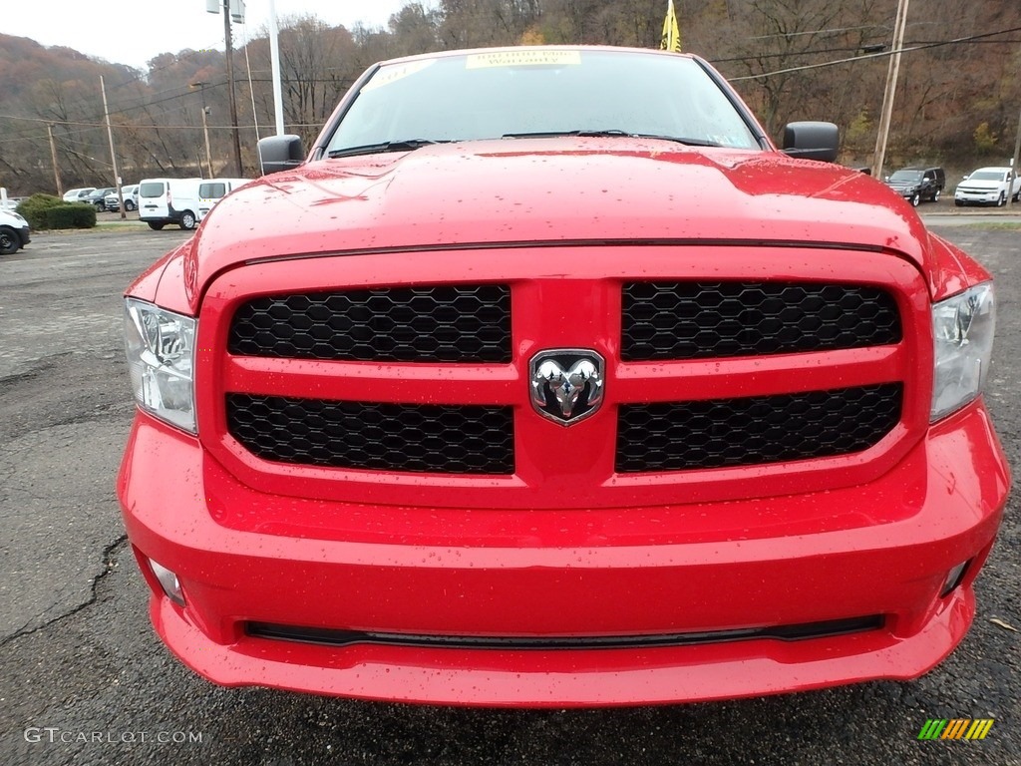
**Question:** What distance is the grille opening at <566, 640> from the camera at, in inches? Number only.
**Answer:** 71.9

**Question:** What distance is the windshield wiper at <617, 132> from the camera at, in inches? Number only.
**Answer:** 117.5

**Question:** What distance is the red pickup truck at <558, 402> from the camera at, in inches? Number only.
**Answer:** 68.6

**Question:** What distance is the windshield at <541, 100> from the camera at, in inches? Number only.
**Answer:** 125.6

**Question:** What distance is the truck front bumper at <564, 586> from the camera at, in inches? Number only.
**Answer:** 68.3

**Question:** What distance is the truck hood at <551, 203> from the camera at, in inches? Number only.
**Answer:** 72.0

